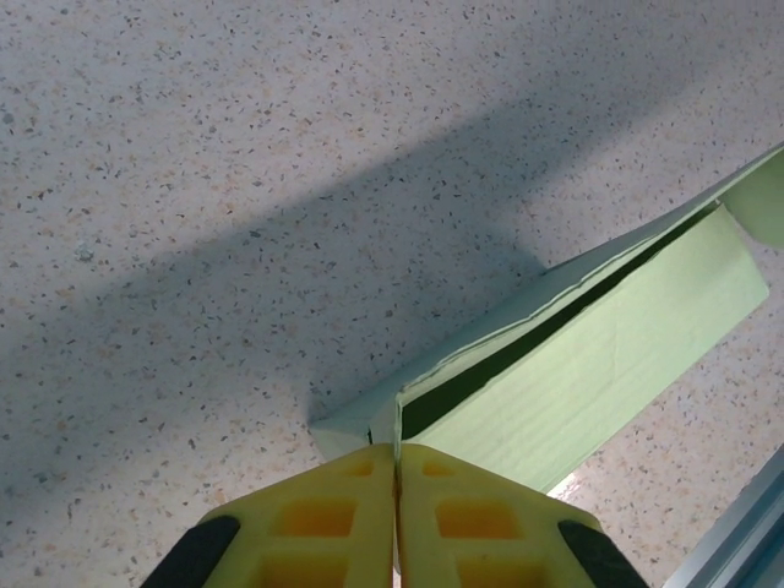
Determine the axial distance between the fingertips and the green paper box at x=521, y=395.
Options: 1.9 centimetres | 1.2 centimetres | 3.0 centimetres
3.0 centimetres

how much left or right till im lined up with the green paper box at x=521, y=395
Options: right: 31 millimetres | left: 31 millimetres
right: 31 millimetres

